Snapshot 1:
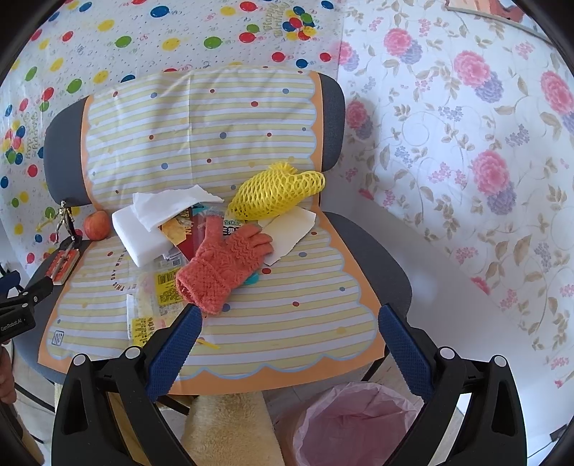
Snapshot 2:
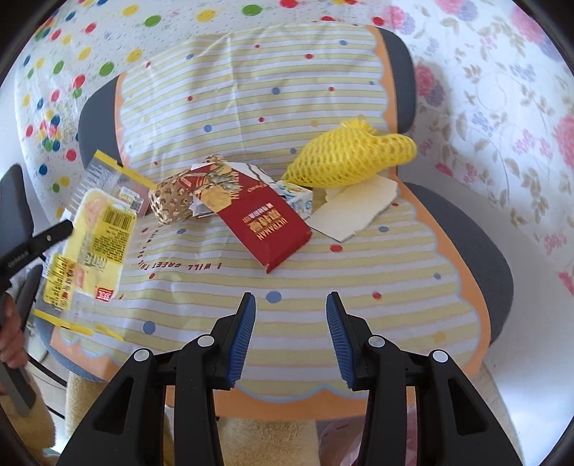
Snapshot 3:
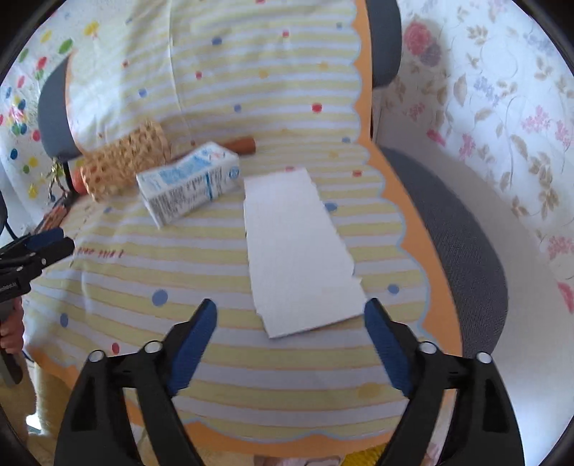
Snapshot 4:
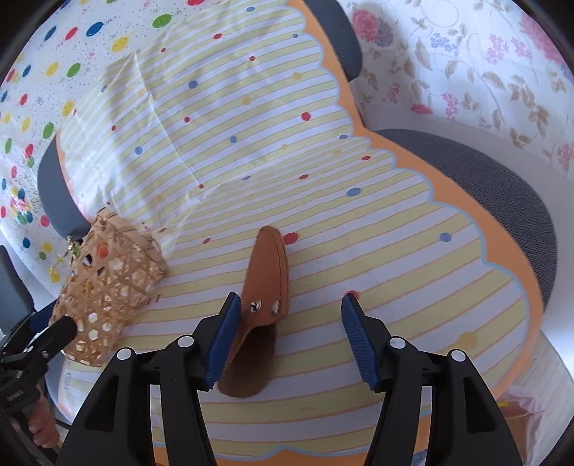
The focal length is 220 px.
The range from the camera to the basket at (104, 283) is 14 centimetres.
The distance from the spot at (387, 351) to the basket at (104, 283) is 20 centimetres.
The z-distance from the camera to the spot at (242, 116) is 30 centimetres.
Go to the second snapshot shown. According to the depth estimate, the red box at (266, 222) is 25 centimetres from the camera.
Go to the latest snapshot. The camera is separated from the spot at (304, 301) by 14 centimetres.
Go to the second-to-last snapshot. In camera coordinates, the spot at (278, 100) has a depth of 29 centimetres.
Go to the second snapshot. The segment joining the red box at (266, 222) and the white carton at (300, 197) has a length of 7 centimetres.
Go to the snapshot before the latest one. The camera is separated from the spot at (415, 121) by 48 centimetres.
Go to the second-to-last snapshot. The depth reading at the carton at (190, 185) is 19 centimetres.
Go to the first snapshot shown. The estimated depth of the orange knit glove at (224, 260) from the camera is 31 centimetres.
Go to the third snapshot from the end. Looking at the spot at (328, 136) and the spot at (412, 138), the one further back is the spot at (412, 138).
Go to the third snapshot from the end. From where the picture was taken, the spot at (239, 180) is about 28 centimetres away.
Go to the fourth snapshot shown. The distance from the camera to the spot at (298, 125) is 32 centimetres.
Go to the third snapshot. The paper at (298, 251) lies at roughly 18 centimetres from the camera.
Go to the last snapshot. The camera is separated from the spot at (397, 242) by 14 centimetres.
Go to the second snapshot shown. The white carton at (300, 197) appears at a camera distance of 29 centimetres.
